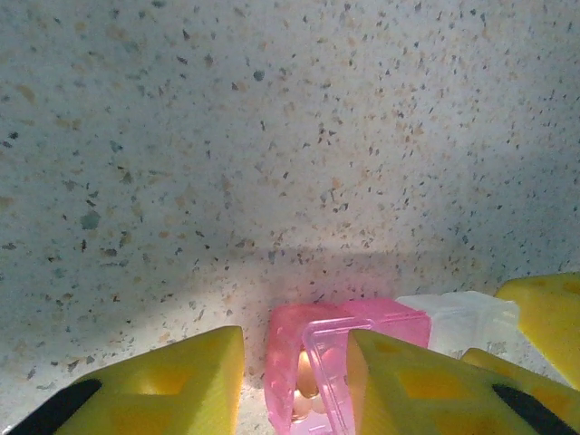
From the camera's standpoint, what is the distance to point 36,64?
81 millimetres

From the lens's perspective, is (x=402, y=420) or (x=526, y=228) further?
(x=526, y=228)

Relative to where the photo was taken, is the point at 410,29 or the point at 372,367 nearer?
the point at 372,367

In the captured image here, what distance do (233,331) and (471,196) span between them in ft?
0.429

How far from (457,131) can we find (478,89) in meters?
0.022

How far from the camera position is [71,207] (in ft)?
0.290

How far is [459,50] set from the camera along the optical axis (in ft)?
0.476

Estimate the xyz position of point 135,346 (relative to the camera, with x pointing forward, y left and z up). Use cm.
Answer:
(10.1, 4.5, -3.7)

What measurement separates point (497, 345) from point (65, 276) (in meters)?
0.167

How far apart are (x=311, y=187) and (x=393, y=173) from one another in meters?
0.038

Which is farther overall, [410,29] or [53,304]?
[410,29]

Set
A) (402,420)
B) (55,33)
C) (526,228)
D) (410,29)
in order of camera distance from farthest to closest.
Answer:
(526,228), (410,29), (55,33), (402,420)

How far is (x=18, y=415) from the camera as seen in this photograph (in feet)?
0.295

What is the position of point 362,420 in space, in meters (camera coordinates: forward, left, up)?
(0.074, -0.015, -0.043)

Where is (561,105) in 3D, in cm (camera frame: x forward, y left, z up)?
(18.8, -14.6, 6.0)

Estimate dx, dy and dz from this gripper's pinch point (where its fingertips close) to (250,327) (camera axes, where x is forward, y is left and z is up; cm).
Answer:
(2.5, 1.4, -0.3)

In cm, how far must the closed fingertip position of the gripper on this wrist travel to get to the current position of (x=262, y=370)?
3.7

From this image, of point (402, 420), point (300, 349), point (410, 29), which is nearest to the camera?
point (402, 420)

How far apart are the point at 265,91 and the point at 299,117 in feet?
0.045

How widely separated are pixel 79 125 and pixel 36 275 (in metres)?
0.039

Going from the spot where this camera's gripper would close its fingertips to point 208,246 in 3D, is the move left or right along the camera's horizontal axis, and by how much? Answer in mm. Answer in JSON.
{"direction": "left", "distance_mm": 26}

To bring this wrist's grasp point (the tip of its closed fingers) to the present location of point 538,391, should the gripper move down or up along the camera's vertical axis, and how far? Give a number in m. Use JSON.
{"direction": "down", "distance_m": 0.022}

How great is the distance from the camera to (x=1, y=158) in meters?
0.080

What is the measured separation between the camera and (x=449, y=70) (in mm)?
144

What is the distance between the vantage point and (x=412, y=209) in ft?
0.479

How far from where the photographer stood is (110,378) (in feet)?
0.212

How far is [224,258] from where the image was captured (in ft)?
0.361
